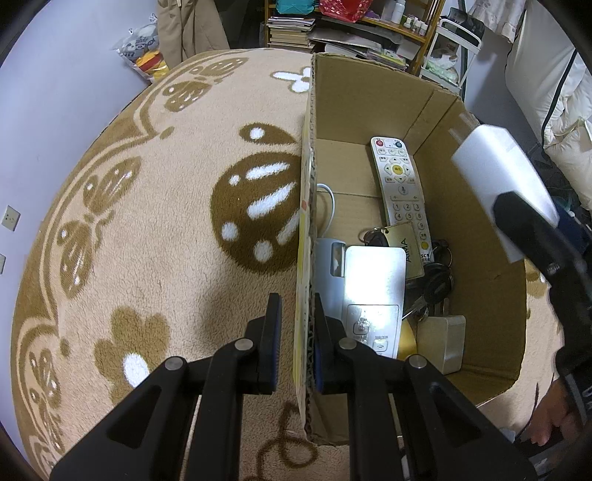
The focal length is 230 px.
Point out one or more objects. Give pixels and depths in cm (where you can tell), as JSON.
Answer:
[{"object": "gold tag", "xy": [405, 248]}, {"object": "beige rug", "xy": [148, 229], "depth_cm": 19.4}, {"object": "white remote", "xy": [402, 185], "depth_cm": 19.8}, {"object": "cardboard box", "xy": [477, 266], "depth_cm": 13.6}, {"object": "white block", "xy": [500, 174]}, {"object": "silver remote", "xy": [374, 292], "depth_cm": 15.3}]

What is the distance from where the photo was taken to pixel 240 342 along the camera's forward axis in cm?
7.9

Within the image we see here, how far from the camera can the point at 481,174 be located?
13.0 cm

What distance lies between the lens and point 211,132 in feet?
0.783

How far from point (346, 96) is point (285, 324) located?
20.4 centimetres

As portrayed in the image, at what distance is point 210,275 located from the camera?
0.601 feet

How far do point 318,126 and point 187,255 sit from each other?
17.8 cm

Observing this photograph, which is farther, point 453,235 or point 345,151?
point 345,151

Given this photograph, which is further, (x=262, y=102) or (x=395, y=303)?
(x=262, y=102)

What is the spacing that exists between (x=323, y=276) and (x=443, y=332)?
10.8 cm

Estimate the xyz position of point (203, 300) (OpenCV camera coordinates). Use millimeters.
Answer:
(-74, 50, 176)

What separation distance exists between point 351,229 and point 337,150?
3.52 inches

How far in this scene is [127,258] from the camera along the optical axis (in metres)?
0.184

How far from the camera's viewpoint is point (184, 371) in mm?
63

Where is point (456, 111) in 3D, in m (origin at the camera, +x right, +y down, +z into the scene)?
(0.153, -0.122, 0.145)

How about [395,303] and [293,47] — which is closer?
[395,303]

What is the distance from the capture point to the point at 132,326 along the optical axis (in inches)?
6.38

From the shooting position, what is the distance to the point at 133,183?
213mm
